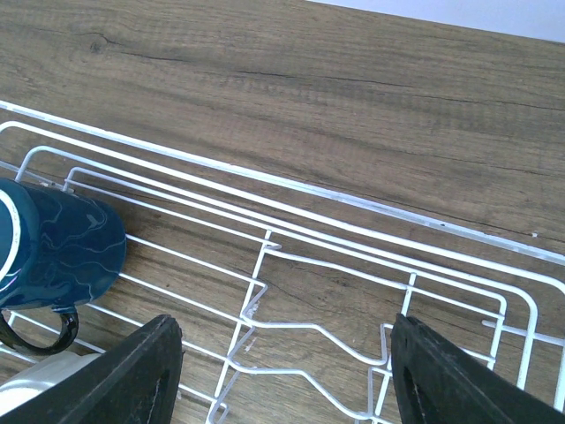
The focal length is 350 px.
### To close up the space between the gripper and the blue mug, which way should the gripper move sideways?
Left.

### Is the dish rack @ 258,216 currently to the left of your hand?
Yes.

